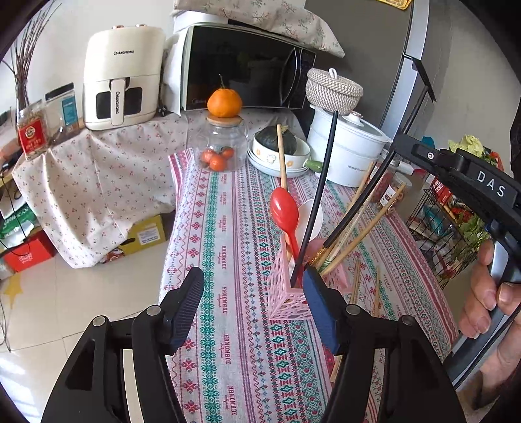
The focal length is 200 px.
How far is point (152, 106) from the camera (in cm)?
45.0
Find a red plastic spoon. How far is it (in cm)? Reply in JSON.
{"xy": [285, 210], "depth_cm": 18.8}
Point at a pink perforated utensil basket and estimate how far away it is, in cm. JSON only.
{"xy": [286, 301], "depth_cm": 21.2}
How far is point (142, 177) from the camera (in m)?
0.545
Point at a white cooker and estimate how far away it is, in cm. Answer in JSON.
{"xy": [359, 144], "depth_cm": 42.6}
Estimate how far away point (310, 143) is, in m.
0.531
